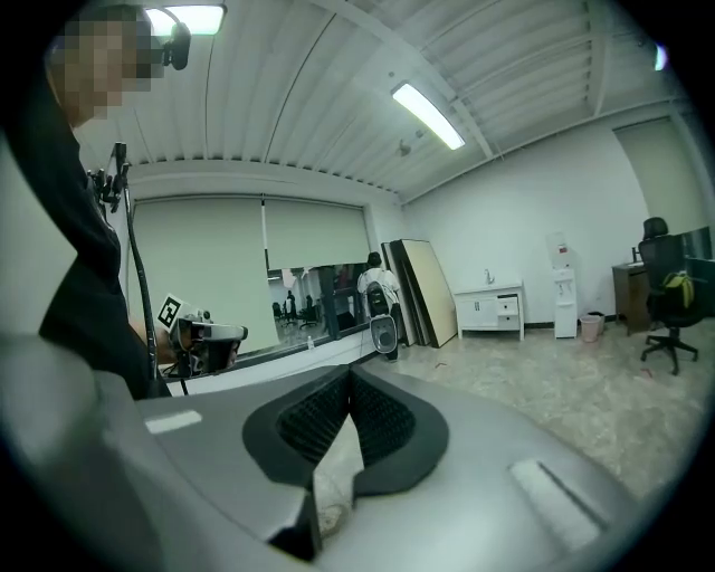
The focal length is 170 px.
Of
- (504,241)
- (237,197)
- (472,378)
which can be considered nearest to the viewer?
(472,378)

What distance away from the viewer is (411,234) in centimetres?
352.9

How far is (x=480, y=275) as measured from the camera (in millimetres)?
2513

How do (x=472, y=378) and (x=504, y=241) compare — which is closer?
(x=472, y=378)

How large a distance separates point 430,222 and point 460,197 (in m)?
0.763

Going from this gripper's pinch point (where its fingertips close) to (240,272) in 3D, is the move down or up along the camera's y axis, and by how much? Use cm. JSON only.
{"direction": "up", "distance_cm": 18.8}

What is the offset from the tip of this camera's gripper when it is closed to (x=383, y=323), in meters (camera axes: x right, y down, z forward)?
(0.381, 0.463, 2.000)

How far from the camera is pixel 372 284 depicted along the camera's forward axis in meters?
2.154

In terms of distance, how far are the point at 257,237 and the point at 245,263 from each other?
0.378m

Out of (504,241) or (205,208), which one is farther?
(504,241)

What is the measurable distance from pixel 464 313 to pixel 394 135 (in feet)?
9.040

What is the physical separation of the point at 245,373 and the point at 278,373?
39.9 centimetres

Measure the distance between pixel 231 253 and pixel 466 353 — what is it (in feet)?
10.795

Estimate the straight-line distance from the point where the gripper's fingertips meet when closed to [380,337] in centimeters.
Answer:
211.9

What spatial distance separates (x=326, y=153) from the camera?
1.930 m

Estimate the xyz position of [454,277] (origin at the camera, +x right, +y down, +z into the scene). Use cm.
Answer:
(187.6, -10.3, 291.2)

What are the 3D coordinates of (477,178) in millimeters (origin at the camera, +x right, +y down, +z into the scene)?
(2120, -1809, 2251)

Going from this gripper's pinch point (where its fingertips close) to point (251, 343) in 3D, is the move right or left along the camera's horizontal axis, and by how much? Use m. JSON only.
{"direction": "left", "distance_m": 1.236}

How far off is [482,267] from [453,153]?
6.408ft

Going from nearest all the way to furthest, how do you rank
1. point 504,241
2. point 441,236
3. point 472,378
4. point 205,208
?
1. point 472,378
2. point 205,208
3. point 504,241
4. point 441,236

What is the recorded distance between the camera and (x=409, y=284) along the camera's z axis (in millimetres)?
2707

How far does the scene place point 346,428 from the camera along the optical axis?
46.03 inches

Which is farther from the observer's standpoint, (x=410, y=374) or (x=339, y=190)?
(x=339, y=190)

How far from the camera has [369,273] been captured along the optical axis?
2323 mm

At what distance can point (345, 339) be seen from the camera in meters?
2.462

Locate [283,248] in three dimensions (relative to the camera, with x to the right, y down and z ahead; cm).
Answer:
(-97.2, -47.2, 218.1)

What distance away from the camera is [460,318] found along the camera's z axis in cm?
243.2
